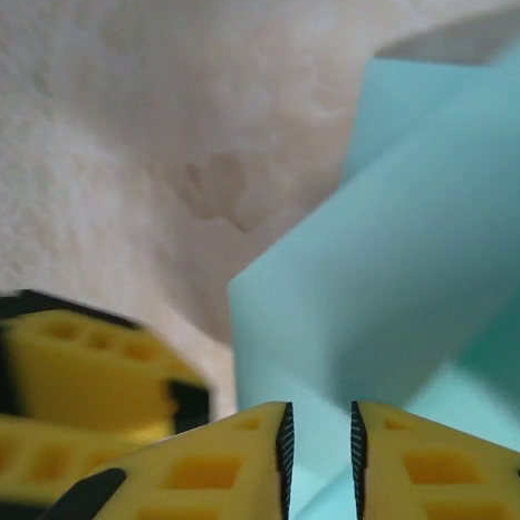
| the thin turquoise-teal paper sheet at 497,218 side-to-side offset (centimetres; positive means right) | 3.7 |
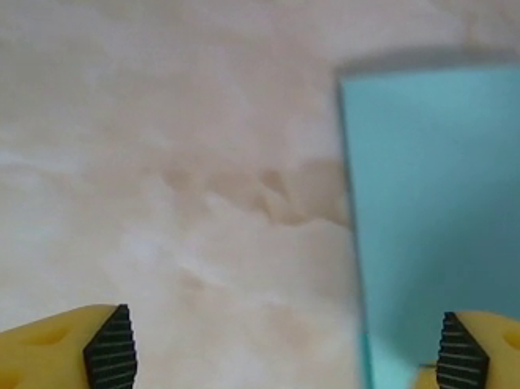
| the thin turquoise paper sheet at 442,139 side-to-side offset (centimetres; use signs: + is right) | 6.7 |
